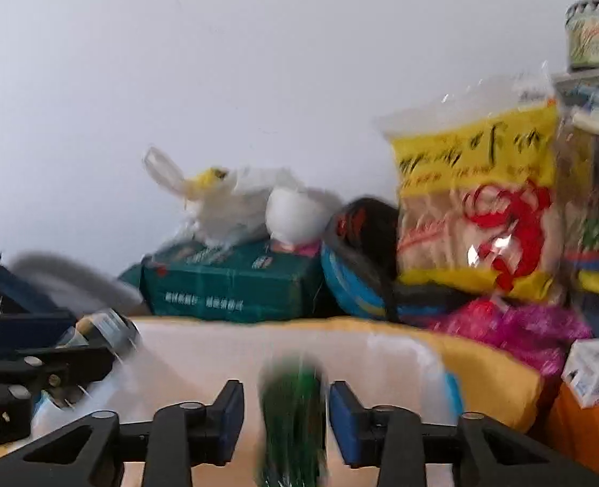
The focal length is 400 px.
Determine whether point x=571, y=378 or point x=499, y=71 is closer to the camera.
Point x=571, y=378 is closest.

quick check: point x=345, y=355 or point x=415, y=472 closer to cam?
Going with point x=415, y=472.

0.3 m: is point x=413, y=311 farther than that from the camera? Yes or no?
yes

